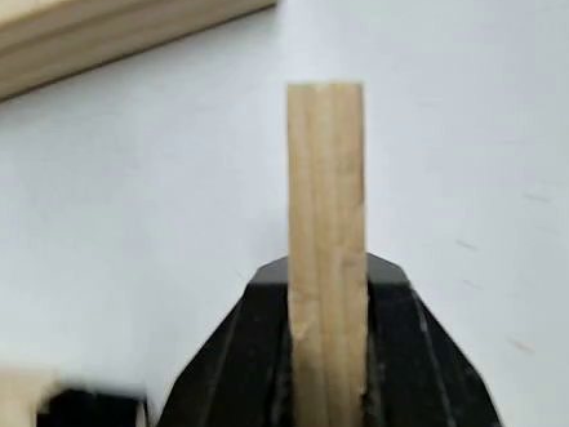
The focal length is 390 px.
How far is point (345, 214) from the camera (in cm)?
6.3
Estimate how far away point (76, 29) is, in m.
0.113
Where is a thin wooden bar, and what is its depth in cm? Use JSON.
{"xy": [327, 172], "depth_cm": 6.3}
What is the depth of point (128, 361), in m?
0.124
